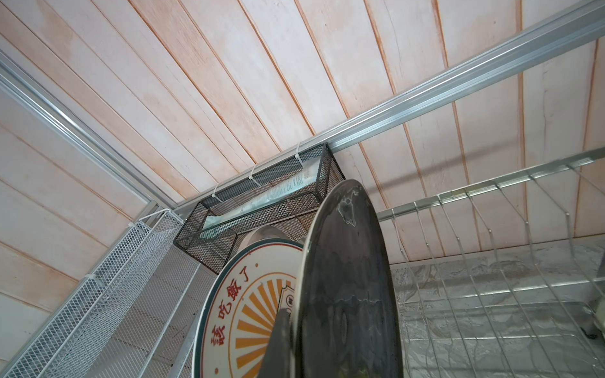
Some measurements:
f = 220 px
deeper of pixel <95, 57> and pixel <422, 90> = pixel <95, 57>
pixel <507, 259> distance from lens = 44.1 centimeters
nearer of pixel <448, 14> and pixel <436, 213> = pixel <448, 14>
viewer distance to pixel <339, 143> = 35.6 centimeters
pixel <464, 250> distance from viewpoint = 50.1 centimeters
